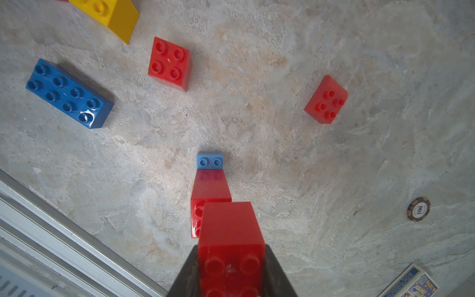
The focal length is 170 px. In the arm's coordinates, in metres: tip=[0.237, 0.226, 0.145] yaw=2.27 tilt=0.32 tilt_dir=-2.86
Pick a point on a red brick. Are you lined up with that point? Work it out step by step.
Red brick: at (231, 231)
Going straight down, the gripper lands at: (231, 251)
Error right in the image ≈ -0.001 m
Error up in the image ≈ 0.015 m
Image right, in the arm's axes = (cos(yaw), sin(yaw)) = (cos(2.27), sin(2.27)) = (-0.644, 0.765)
Image up, in the arm's axes = (-sin(yaw), cos(yaw)) = (-0.765, -0.644)
Move = error right × image right + error up × image up = -0.001 × (-0.644, 0.765) + 0.015 × (-0.765, -0.644) = (-0.011, -0.010) m
New position = tip + move = (0.237, 0.226) + (-0.011, -0.010) = (0.226, 0.216) m
Distance to move = √((-0.011)² + (-0.010)²) = 0.015 m
Lined up (within 0.02 m)? 0.015 < 0.02, so yes
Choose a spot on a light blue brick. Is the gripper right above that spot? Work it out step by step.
Light blue brick: at (210, 159)
Going straight down, the gripper lands at: (231, 251)
Error right in the image ≈ -0.011 m
Error up in the image ≈ 0.027 m
Image right, in the arm's axes = (cos(yaw), sin(yaw)) = (cos(2.27), sin(2.27)) = (-0.644, 0.765)
Image up, in the arm's axes = (-sin(yaw), cos(yaw)) = (-0.765, -0.644)
Move = error right × image right + error up × image up = -0.011 × (-0.644, 0.765) + 0.027 × (-0.765, -0.644) = (-0.014, -0.026) m
New position = tip + move = (0.237, 0.226) + (-0.014, -0.026) = (0.223, 0.200) m
Distance to move = √((-0.014)² + (-0.026)²) = 0.030 m
Lined up (within 0.02 m)? 0.030 ≥ 0.02, so no
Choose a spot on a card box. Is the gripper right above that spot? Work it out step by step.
Card box: at (408, 285)
Going straight down, the gripper lands at: (231, 251)
Error right in the image ≈ 0.337 m
Error up in the image ≈ -0.190 m
Image right, in the arm's axes = (cos(yaw), sin(yaw)) = (cos(2.27), sin(2.27)) = (-0.644, 0.765)
Image up, in the arm's axes = (-sin(yaw), cos(yaw)) = (-0.765, -0.644)
Move = error right × image right + error up × image up = 0.337 × (-0.644, 0.765) + (-0.190) × (-0.765, -0.644) = (-0.072, 0.380) m
New position = tip + move = (0.237, 0.226) + (-0.072, 0.380) = (0.165, 0.606) m
Distance to move = √((-0.072)² + 0.380²) = 0.387 m
Lined up (within 0.02 m)? 0.387 ≥ 0.02, so no
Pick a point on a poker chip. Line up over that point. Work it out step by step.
Poker chip: at (418, 209)
Going straight down, the gripper lands at: (231, 251)
Error right in the image ≈ 0.336 m
Error up in the image ≈ -0.059 m, ignoring height (the point only appears above the landing spot because of the viewpoint)
Image right, in the arm's axes = (cos(yaw), sin(yaw)) = (cos(2.27), sin(2.27)) = (-0.644, 0.765)
Image up, in the arm's axes = (-sin(yaw), cos(yaw)) = (-0.765, -0.644)
Move = error right × image right + error up × image up = 0.336 × (-0.644, 0.765) + (-0.059) × (-0.765, -0.644) = (-0.171, 0.295) m
New position = tip + move = (0.237, 0.226) + (-0.171, 0.295) = (0.066, 0.521) m
Distance to move = √((-0.171)² + 0.295²) = 0.341 m
Already lined up (within 0.02 m)? 0.341 ≥ 0.02, so no
